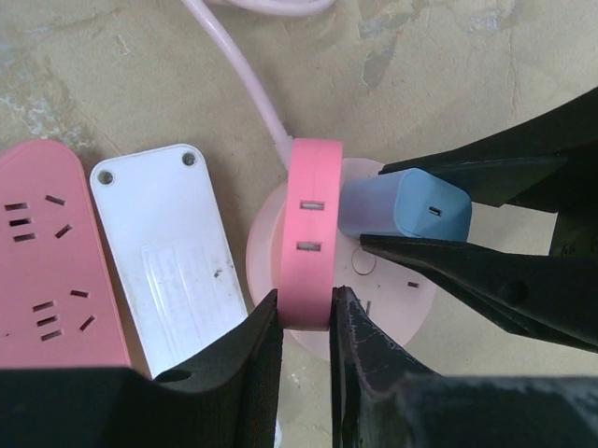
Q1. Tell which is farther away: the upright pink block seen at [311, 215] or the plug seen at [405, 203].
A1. The plug.

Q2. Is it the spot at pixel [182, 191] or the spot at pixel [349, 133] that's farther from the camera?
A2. The spot at pixel [349, 133].

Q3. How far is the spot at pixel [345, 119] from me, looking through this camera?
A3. Around 9.0 in.

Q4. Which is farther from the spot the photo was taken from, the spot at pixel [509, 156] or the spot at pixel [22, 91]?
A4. The spot at pixel [22, 91].

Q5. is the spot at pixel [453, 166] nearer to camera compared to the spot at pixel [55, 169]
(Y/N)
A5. Y.

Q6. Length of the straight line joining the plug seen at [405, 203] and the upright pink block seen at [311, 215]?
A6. Around 1.9 in.

